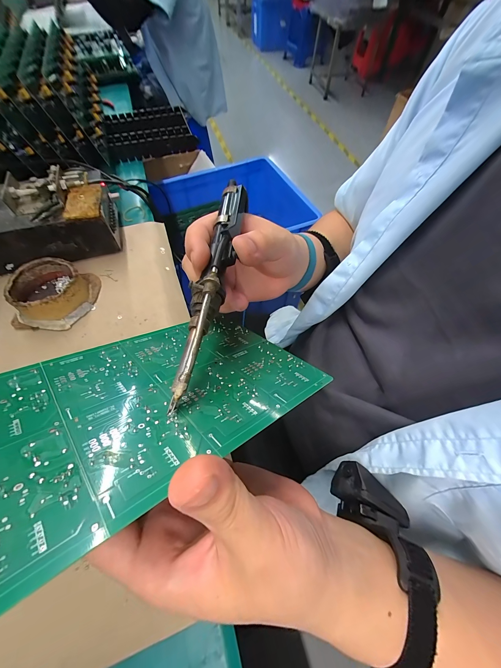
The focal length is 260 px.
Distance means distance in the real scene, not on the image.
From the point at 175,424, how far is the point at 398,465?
18.4 centimetres

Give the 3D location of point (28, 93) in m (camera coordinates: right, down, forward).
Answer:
(-0.343, -0.371, 0.407)

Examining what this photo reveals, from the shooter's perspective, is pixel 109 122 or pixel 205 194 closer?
pixel 109 122

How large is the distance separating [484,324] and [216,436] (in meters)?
0.18

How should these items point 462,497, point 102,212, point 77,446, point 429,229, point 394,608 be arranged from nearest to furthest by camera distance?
point 77,446
point 394,608
point 462,497
point 429,229
point 102,212

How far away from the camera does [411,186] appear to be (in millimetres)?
230

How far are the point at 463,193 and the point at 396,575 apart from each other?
261 millimetres

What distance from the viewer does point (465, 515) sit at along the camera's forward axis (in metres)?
0.20

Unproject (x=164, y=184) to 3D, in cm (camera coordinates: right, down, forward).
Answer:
(-29.4, -51.2, 90.0)

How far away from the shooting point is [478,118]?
7.38 inches

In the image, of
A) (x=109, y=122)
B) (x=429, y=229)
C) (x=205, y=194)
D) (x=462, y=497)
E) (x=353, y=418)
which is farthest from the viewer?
(x=205, y=194)

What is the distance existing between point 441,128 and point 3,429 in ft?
1.15

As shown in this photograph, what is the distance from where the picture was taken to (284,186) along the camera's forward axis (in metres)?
1.10

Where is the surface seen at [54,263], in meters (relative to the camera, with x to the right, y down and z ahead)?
(-0.271, -0.097, 0.363)

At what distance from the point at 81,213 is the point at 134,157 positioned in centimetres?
27.7

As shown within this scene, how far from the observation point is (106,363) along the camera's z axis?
182 millimetres

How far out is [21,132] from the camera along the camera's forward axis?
0.43m

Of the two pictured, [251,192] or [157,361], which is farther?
[251,192]

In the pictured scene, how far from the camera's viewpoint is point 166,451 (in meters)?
0.12

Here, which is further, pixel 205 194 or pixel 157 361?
pixel 205 194

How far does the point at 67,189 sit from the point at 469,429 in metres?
0.51

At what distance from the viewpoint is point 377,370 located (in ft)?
0.82

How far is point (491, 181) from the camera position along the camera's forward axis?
6.85 inches
